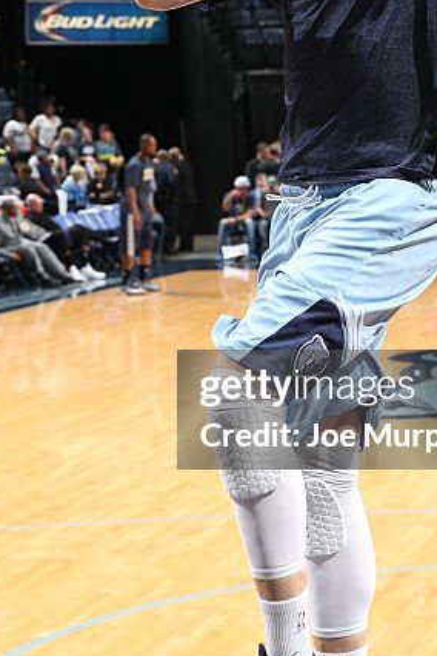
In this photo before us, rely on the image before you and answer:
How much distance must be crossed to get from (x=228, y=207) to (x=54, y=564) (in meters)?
14.3

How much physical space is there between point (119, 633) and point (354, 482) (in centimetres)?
322

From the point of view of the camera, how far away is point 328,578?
3.36 m

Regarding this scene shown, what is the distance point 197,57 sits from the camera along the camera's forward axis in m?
27.0

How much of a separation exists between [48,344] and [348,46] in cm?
1181

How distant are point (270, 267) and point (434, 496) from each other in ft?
17.7

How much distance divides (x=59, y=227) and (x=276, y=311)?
17381 mm

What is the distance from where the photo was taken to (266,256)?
3.46 metres

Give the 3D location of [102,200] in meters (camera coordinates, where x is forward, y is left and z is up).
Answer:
(22.04, 1.51, 1.64)

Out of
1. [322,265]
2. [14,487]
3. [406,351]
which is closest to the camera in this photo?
[322,265]

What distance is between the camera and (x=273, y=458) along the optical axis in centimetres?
328

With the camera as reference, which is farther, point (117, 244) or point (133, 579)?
point (117, 244)

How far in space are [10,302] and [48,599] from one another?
38.6 feet

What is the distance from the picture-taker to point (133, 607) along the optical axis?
677 centimetres

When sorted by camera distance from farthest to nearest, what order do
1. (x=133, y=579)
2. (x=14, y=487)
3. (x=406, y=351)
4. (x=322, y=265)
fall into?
(x=406, y=351) → (x=14, y=487) → (x=133, y=579) → (x=322, y=265)

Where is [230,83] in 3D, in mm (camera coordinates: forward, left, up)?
(25996, -172, 3752)

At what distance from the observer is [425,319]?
15455 mm

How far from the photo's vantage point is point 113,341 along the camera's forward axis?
15.0 m

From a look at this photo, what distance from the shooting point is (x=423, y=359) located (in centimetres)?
1268

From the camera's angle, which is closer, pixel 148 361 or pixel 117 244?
pixel 148 361

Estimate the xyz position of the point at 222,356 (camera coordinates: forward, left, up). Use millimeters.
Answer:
(3292, -8, -54)

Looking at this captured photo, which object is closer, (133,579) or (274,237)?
(274,237)

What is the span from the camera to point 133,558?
296 inches
